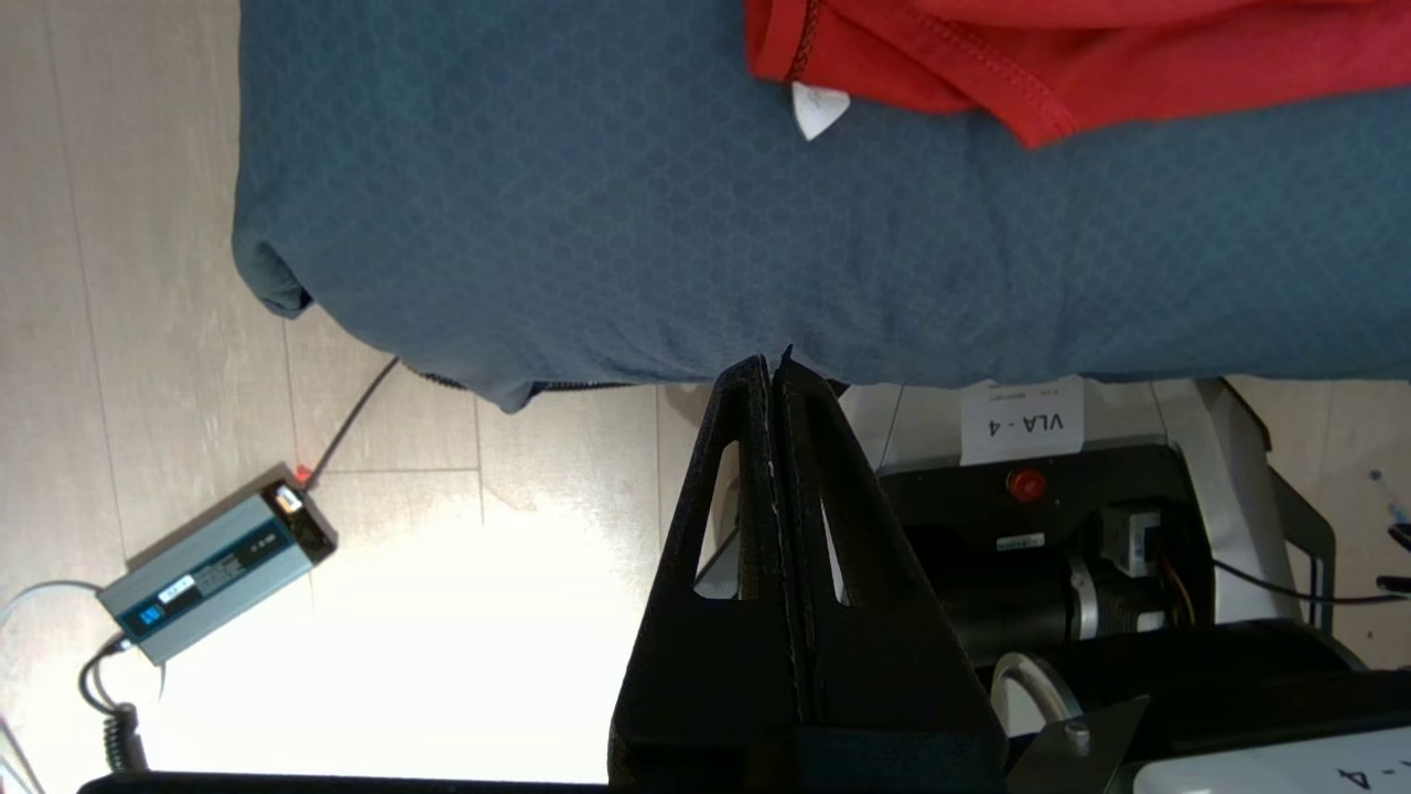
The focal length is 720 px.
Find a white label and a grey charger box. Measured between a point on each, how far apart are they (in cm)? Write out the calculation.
White label: at (1021, 420), depth: about 56.7 cm
Grey charger box: at (257, 542), depth: about 80.2 cm
Gap in the image plane: about 77.2 cm
Depth gap = 80.2 - 56.7 = 23.5 cm
Total distance = sqrt(gap in the image plane^2 + depth gap^2) = sqrt(77.2^2 + 23.5^2) = 80.7 cm
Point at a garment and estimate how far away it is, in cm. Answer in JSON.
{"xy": [1070, 64], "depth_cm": 19.3}
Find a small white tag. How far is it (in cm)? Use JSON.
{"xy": [820, 103], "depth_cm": 20.1}
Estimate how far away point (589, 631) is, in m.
0.86
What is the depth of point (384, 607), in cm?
84.3
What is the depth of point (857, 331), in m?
0.28
